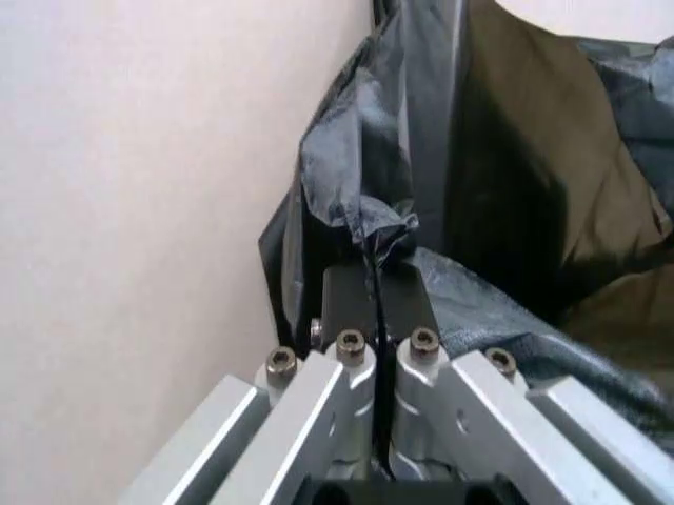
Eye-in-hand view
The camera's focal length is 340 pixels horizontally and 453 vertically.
lens-to-spot at 266,235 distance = 0.243 meters.
the spot at 82,354 distance to camera = 0.237 meters.
direct distance the spot at 82,354–the spot at 372,305 = 0.234 meters.
depth of the spot at 357,279 = 0.116 meters.
range to the spot at 23,421 = 0.234 meters.
